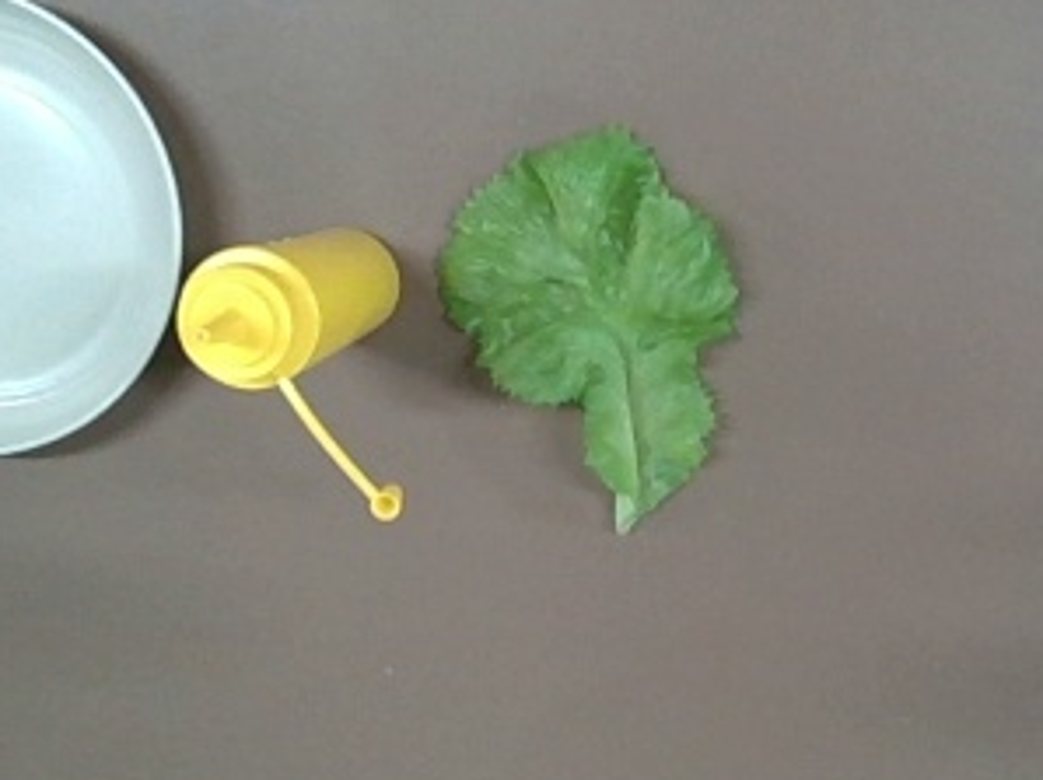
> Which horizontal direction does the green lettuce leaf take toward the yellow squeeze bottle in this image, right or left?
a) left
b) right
a) left
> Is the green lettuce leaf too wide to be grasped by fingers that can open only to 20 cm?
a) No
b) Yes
a) No
